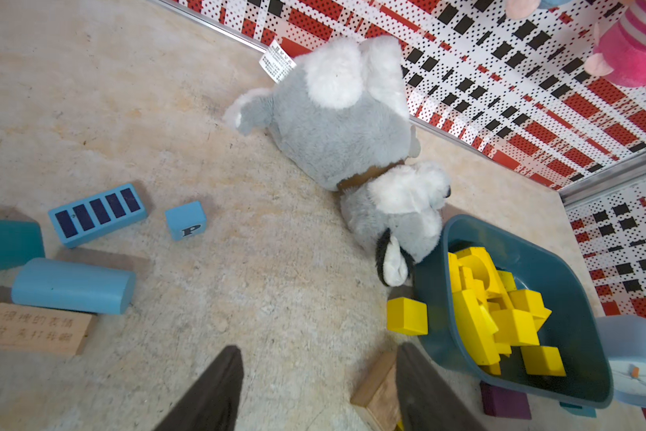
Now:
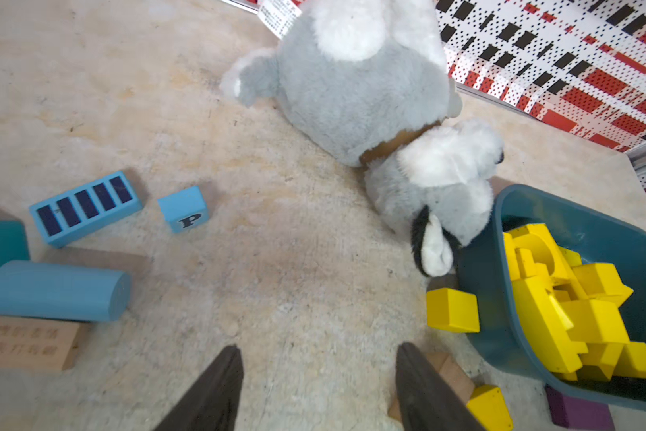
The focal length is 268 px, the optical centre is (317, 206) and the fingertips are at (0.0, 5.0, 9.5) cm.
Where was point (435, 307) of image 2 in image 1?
[393, 313]
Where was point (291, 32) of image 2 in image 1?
[286, 80]
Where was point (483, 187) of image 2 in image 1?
[433, 216]
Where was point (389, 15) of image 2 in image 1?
[366, 73]
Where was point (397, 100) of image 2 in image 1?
[369, 142]
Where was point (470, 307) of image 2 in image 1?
[421, 313]
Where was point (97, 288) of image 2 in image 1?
[110, 285]
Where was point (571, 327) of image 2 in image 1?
[496, 331]
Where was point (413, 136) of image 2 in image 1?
[381, 171]
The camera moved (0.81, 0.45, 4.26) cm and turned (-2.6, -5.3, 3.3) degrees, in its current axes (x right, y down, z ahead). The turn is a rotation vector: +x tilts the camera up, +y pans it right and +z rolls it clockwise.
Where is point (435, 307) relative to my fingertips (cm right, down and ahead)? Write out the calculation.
Match in image 1: (393, 313)
Lens distortion: small
Without the rotation = (393, 313) rotated by (2.6, 5.3, -3.3) degrees = (425, 297)
Shift in x = 425 - 435 = -10 px
Pixels from centre = 425 - 317 = 108 px
Depth = (focal length · move right - pixels from centre · move ahead) / shift = (268 · 0.81 - 108 · 4.26) / (-10) = (217.08 - 460.08) / (-10) = -243 / (-10) = 24.3 cm
Right of the camera ≈ 10.7 cm
Down from the camera ≈ 8.6 cm
From the fingertips = (right, down, depth) - fingertips = (10.7, 8.6, 24.3) - (0.0, 5.0, 9.5) = (10.7, 3.6, 14.8) cm
If I closed now, would that point be between the fingertips? no
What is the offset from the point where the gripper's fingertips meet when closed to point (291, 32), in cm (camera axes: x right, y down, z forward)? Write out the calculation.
Match in image 1: (286, 80)
Lens distortion: small
Without the rotation = (286, 80) rotated by (2.6, 5.3, -3.3) degrees = (303, 67)
Shift in y = 67 - 32 = 35 px
Pixels from centre = 67 - 206 = -139 px
Depth = (focal length · move down - pixels from centre · move ahead) / shift = (268 · 0.45 - (-139) · 4.26) / 35 = (120.6 - (-592.14)) / 35 = 712.74 / 35 = 20.4 cm
Right of the camera ≈ -2.0 cm
Down from the camera ≈ -12.4 cm
From the fingertips = (right, down, depth) - fingertips = (-2.0, -12.4, 20.4) - (0.0, 5.0, 9.5) = (-2.0, -17.4, 10.9) cm
If I closed now, would that point be between the fingertips? no
